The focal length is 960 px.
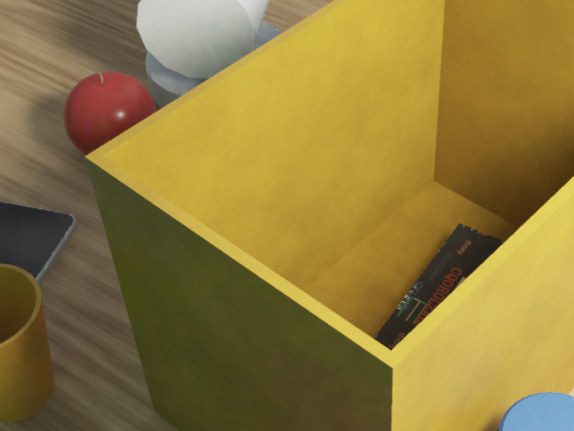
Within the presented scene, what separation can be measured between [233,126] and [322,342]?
0.596 feet

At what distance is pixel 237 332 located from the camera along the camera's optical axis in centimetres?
47.4

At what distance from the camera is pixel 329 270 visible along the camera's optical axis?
0.716 meters

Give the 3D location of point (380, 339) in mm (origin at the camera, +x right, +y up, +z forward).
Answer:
(62, -82, 638)

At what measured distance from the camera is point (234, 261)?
432 mm

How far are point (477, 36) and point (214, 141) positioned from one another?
8.67 inches

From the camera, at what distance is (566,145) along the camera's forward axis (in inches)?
25.75

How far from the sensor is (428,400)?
1.414 ft

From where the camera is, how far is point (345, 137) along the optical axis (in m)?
0.649

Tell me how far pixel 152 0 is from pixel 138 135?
0.312 m

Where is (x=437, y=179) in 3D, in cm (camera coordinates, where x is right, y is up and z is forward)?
(12.2, 2.9, 77.5)

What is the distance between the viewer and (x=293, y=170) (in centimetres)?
62.1

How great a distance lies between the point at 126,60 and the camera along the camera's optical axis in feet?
3.056

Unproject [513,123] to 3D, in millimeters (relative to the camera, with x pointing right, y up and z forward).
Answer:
(162, 65, 679)

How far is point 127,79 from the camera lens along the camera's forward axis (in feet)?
2.613
